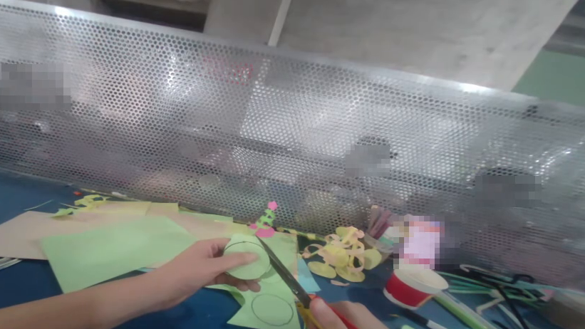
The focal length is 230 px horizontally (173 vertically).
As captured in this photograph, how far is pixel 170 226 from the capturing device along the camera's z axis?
1.325 feet

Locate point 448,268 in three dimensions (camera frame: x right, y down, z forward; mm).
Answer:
(347, 314, 562)

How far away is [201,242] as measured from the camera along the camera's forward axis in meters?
0.236

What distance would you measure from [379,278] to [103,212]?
587 millimetres

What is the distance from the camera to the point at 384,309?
0.361 meters

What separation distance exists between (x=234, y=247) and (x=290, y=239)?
26.8cm

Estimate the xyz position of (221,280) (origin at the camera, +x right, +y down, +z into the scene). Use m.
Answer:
(-0.082, 0.180, 0.236)

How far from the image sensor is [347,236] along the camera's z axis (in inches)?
16.20

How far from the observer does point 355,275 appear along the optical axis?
415 millimetres

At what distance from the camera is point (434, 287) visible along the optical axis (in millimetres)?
371

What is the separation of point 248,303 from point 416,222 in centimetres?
41.9

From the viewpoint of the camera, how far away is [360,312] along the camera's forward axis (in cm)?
21.9

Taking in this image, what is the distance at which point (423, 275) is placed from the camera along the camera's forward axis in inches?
15.55

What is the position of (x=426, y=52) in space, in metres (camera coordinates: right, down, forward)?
(0.914, -1.039, 1.970)

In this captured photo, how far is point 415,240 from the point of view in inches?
20.88
